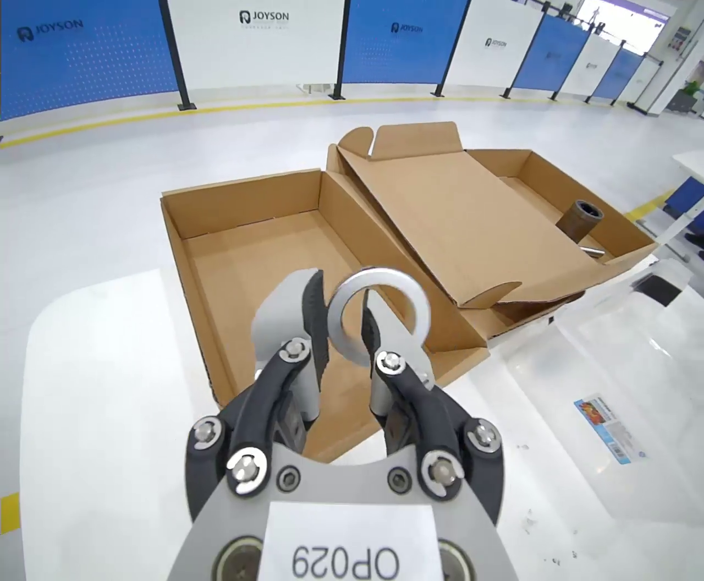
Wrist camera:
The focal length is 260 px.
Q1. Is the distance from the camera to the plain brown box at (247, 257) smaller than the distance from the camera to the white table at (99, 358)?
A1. no

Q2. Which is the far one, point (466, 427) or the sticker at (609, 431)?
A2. the sticker at (609, 431)

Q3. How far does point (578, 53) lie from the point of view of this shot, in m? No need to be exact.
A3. 3.55 m

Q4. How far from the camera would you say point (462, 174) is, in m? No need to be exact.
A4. 0.45 m

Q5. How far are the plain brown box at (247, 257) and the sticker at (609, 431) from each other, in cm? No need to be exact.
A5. 46 cm

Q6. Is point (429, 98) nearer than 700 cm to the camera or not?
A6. yes

